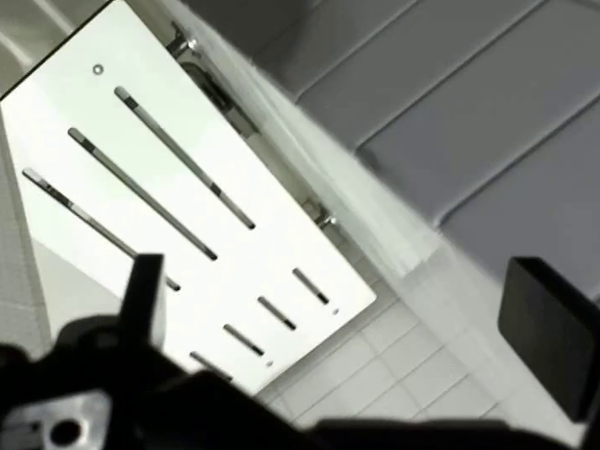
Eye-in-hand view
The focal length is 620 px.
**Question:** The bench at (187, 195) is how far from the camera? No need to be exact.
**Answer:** 103 cm from the camera.

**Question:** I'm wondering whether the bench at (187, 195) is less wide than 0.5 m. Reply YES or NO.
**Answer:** YES

